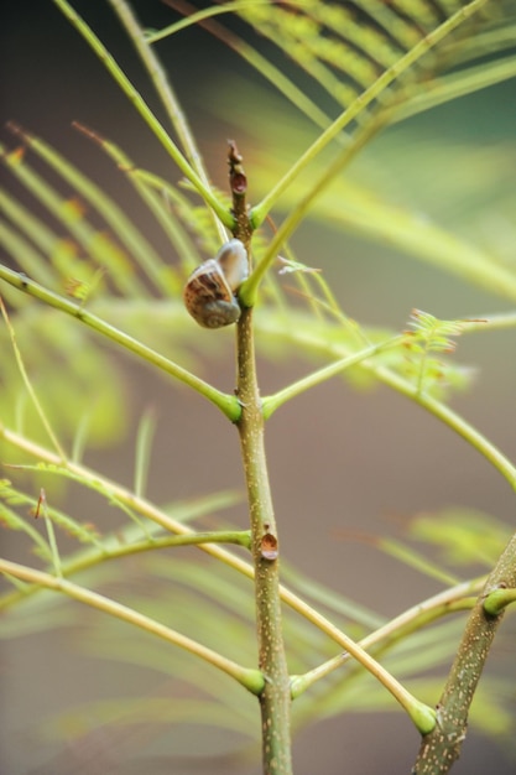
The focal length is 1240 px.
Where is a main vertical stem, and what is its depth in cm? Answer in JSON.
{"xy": [262, 562], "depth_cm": 25.5}
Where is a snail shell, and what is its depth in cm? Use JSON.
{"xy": [218, 286], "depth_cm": 25.4}
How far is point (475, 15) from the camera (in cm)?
22.8
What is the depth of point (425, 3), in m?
0.239
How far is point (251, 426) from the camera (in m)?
0.258
